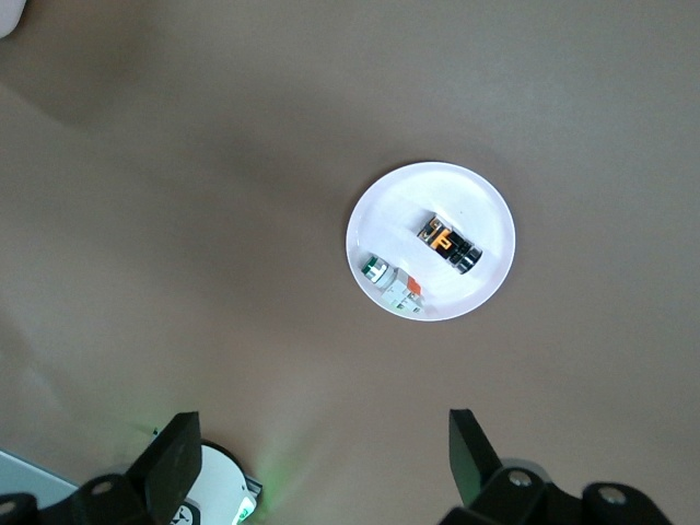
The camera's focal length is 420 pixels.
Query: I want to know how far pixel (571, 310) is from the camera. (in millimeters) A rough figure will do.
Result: about 490 millimeters
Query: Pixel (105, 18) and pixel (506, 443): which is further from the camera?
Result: pixel (506, 443)
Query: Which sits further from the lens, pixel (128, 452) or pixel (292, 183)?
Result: pixel (128, 452)
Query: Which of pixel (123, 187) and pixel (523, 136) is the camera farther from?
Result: pixel (123, 187)
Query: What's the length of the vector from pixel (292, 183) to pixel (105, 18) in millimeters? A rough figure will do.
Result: about 261 millimeters
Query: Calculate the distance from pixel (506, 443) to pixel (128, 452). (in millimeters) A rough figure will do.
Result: about 578 millimeters
